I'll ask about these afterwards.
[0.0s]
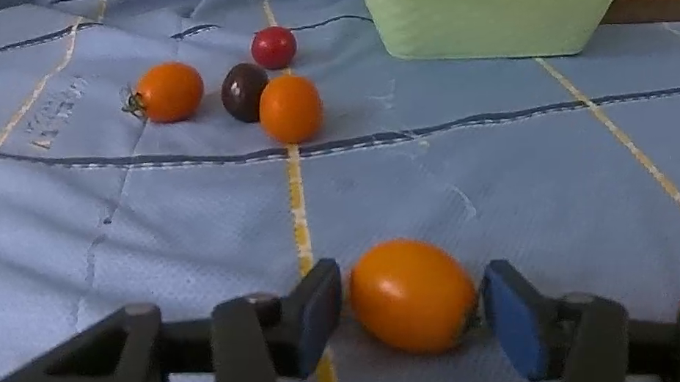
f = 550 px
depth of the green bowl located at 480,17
~307 millimetres
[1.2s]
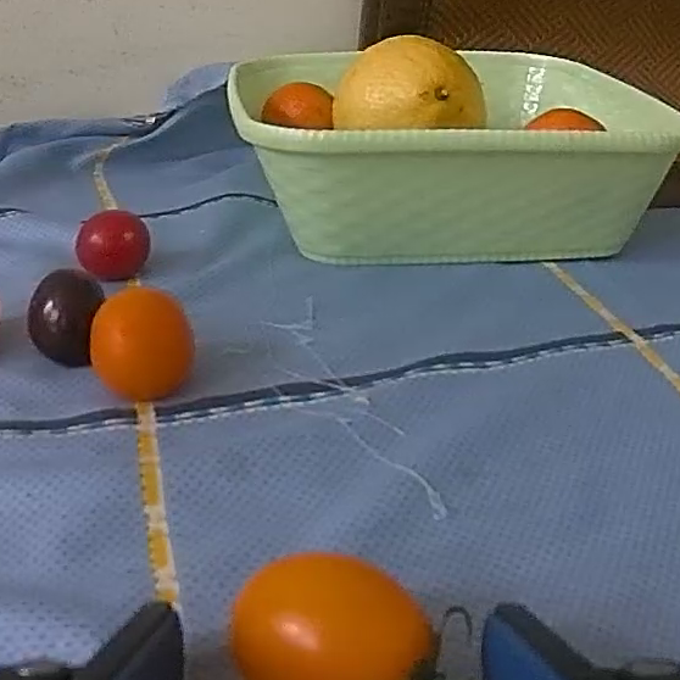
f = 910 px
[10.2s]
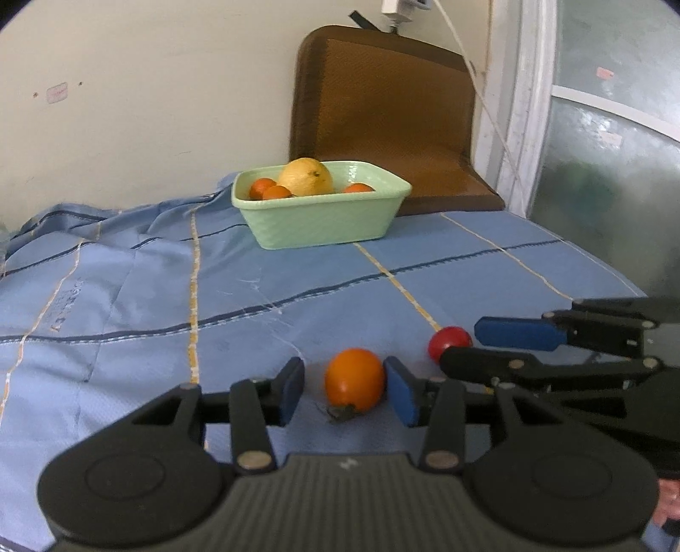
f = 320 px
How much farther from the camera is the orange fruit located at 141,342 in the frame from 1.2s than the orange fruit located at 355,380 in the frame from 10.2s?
90 millimetres
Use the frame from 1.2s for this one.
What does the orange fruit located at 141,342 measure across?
~27 millimetres
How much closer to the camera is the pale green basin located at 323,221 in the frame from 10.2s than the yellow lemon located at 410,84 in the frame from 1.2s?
72 millimetres
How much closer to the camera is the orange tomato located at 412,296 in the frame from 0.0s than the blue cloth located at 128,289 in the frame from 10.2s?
82 millimetres
